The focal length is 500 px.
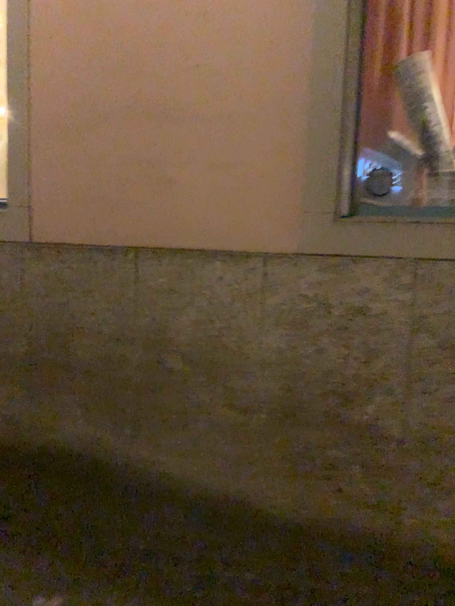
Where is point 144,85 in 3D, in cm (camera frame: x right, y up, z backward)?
(-38, 97, -231)

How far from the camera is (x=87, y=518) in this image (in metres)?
2.21

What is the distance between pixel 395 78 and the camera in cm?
238

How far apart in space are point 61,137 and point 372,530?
7.53 feet

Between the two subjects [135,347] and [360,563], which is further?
[135,347]

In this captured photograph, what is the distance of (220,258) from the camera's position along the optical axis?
227 cm

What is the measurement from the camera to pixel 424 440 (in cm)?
207

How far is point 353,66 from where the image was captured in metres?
2.25

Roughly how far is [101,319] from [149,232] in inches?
19.1

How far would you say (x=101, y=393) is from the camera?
246cm

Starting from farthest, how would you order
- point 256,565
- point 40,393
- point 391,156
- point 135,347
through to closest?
point 40,393 → point 135,347 → point 391,156 → point 256,565

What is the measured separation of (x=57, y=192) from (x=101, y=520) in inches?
61.1

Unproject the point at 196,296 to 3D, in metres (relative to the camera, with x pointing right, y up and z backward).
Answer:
(-0.14, 0.00, -2.31)

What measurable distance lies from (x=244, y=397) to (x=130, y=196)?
1077 mm

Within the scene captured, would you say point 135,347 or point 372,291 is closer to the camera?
point 372,291

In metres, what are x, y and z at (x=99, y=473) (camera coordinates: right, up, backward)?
(-0.63, -0.88, -2.49)

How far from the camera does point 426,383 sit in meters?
2.05

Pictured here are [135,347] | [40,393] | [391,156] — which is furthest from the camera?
[40,393]

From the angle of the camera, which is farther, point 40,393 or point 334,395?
point 40,393

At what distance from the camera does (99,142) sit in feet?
7.88

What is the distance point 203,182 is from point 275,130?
385 millimetres

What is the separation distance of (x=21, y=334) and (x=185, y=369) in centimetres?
89

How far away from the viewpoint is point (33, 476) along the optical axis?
249 cm
